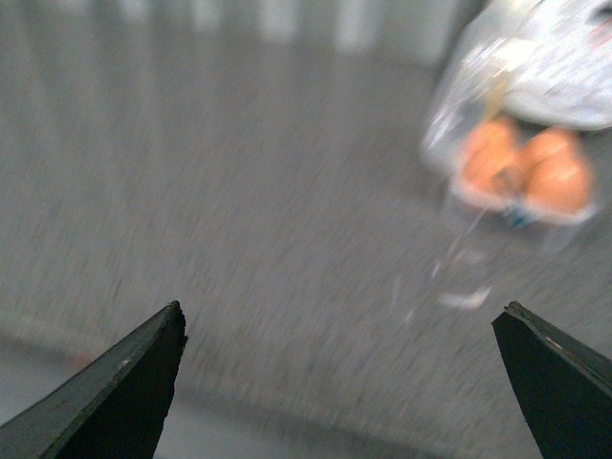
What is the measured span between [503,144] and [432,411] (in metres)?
0.20

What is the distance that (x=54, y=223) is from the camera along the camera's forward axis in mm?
261

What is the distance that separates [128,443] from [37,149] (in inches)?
13.78

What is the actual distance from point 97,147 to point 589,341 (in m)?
0.40

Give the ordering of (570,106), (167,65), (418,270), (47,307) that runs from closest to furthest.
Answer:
(47,307) → (418,270) → (570,106) → (167,65)

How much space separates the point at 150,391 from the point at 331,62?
61.9cm

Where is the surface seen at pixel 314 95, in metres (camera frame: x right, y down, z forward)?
(0.011, -0.180, 0.489)

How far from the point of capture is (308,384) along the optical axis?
18.5cm

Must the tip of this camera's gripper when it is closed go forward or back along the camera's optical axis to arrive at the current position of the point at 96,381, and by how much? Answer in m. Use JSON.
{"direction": "back", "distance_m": 0.033}

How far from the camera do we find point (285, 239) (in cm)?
26.5

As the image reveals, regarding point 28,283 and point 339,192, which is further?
point 339,192

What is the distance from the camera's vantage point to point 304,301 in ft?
0.73

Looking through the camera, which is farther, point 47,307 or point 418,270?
point 418,270

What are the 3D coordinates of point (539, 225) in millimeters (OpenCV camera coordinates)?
(168, -7, 271)

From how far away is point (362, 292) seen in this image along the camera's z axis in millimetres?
233

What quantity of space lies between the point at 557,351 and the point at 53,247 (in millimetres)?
272

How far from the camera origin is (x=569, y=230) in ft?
0.90

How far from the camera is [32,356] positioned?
187 mm

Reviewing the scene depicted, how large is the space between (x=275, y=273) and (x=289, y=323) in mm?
39

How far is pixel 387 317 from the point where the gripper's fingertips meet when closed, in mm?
127

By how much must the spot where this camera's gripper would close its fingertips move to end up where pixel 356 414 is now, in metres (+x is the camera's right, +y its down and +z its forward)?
(0.014, 0.061, 0.074)

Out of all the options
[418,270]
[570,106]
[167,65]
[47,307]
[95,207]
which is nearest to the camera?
[47,307]

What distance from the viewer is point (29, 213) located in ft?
0.88

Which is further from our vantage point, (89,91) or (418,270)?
(89,91)

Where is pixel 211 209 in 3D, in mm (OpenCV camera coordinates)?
(-70, -19, 284)

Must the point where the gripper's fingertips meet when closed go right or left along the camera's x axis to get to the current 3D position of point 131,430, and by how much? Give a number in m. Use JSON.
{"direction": "left", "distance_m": 0.043}

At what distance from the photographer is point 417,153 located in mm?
382
